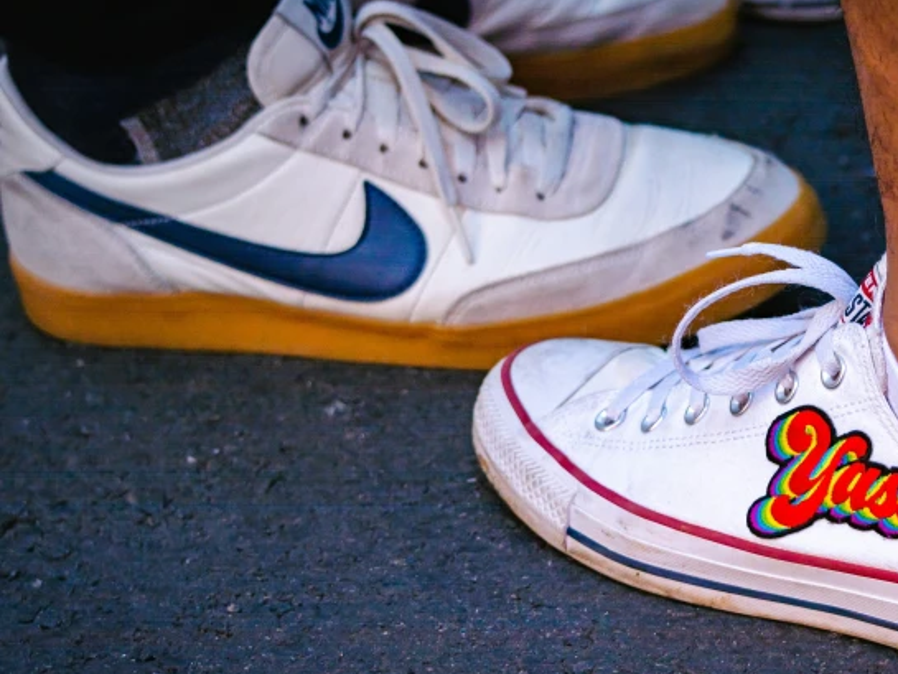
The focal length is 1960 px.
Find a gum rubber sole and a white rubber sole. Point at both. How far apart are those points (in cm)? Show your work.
Gum rubber sole: at (392, 340), depth ≈ 81.8 cm
White rubber sole: at (814, 587), depth ≈ 66.7 cm
Difference across the image ≈ 18.5 cm
Depth difference = 81.8 - 66.7 = 15.1 cm
Total distance = √(difference across the image² + depth difference²) = √(18.5² + 15.1²) = 23.9 cm
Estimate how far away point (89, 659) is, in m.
0.68
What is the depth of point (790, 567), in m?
0.67
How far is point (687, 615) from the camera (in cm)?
68.9
